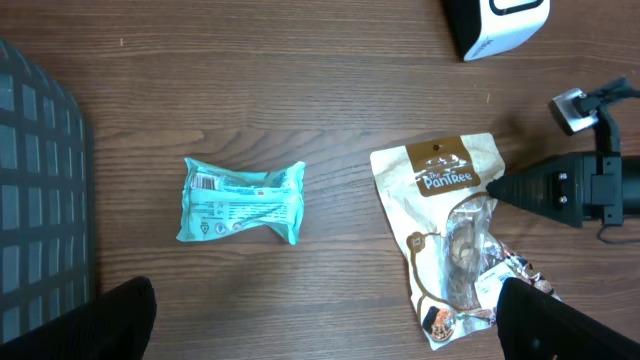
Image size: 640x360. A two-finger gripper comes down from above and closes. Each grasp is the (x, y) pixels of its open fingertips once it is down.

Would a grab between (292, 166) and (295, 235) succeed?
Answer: No

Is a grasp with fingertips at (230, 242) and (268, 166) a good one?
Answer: Yes

